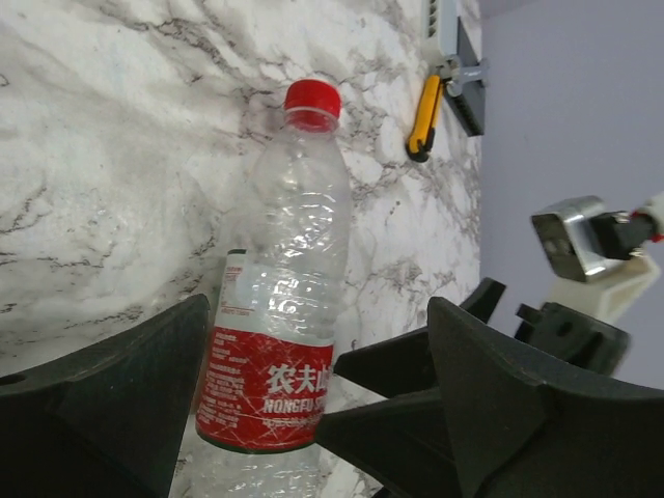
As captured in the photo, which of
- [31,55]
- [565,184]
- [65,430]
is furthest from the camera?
[565,184]

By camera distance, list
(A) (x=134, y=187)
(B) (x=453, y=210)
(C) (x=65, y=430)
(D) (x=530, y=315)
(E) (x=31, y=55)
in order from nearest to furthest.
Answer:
(C) (x=65, y=430), (E) (x=31, y=55), (A) (x=134, y=187), (D) (x=530, y=315), (B) (x=453, y=210)

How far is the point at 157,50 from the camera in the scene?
0.183 metres

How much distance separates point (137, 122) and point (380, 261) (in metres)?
0.248

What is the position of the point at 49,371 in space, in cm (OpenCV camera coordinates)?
(-5.7, 2.4, 8.1)

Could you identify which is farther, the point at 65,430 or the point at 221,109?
the point at 221,109

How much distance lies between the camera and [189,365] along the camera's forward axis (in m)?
0.130

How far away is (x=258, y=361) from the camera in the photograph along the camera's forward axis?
17.5 cm

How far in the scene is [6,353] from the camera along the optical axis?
0.135 meters

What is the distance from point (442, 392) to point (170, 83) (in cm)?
17.7

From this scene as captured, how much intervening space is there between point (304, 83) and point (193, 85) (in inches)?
2.29

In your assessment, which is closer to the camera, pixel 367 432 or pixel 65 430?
pixel 65 430

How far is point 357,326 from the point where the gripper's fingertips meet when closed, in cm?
19.8

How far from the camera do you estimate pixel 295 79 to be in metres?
0.270

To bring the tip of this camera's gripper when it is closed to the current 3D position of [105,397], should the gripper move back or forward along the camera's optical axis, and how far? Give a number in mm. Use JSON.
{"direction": "back", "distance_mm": 66}

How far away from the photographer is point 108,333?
0.164 metres

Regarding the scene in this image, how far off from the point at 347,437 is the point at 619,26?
0.832 metres

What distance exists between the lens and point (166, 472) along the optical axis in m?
0.114

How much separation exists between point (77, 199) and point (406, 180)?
13.17 inches

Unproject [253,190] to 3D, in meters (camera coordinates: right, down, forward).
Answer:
(-0.044, -0.034, 0.217)

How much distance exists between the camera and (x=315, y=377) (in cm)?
19.1

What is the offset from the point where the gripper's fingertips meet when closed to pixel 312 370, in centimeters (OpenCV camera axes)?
(-0.4, 3.6, 4.0)

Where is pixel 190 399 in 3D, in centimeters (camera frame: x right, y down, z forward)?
(-4.7, 4.8, 13.2)

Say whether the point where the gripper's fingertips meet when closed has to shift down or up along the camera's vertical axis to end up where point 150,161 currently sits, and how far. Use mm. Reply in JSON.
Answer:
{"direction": "up", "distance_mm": 60}

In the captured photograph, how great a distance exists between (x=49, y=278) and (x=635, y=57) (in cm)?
85.7

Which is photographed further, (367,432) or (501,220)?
(501,220)

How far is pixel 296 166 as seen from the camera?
0.682 ft
